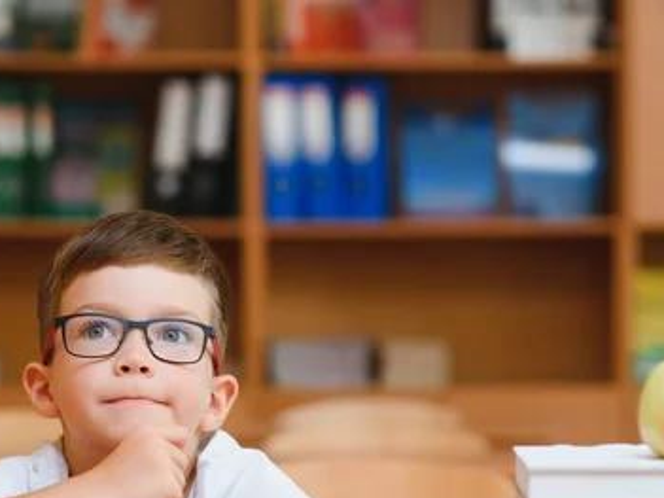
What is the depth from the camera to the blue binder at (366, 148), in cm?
459.0
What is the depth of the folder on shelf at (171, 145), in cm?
458.6
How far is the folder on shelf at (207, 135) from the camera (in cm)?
457.4
